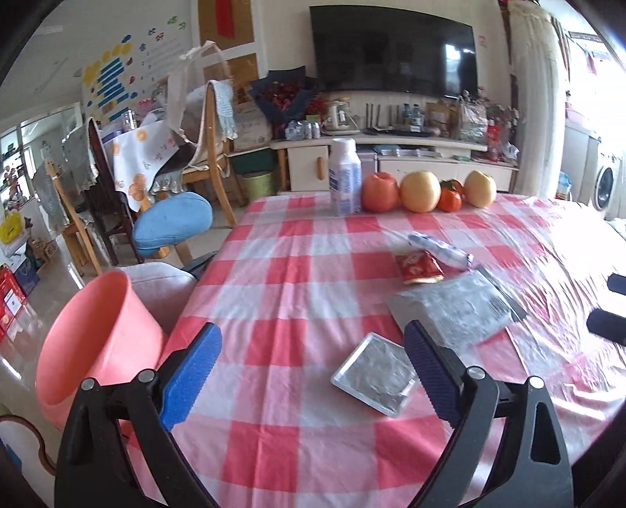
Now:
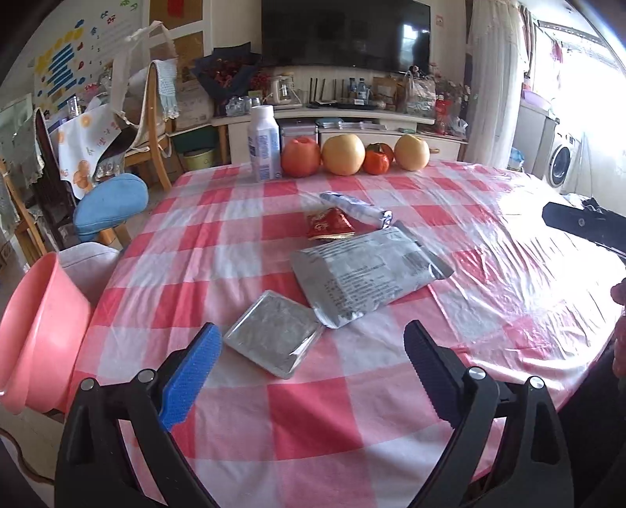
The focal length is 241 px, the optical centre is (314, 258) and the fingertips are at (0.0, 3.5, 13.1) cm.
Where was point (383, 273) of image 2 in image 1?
[473, 318]
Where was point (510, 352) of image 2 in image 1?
[567, 387]
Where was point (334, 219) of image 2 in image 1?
[427, 264]
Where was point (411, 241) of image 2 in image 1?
[492, 285]
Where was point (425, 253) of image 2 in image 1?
[503, 297]
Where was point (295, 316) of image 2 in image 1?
[401, 359]
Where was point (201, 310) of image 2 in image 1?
[302, 349]
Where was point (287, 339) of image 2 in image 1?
[395, 381]
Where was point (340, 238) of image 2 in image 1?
[432, 283]
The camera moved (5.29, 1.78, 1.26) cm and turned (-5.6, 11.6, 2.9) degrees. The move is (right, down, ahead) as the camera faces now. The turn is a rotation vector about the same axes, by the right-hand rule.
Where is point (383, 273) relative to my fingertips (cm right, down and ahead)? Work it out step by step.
Same point in image 1: (473, 318)
Lens distortion: too large to triangulate
Estimated depth ≈ 21.1 cm
Right of the camera ≈ 6.2 cm
Down from the camera ≈ 1.3 cm
Offset = (right, down, depth) - fingertips = (6.2, 1.3, 21.1) - (0.0, 3.5, 13.1) = (6.2, -2.2, 8.0) cm
Between the fingers? no
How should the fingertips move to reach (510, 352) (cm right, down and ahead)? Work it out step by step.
Same point in image 1: (567, 387)
Lens distortion: too large to triangulate
Estimated depth ≈ 15.6 cm
Right of the camera ≈ 18.4 cm
Down from the camera ≈ 8.8 cm
Offset = (right, down, depth) - fingertips = (18.4, 8.8, 15.6) - (0.0, 3.5, 13.1) = (18.4, 5.3, 2.5) cm
Between the fingers? no
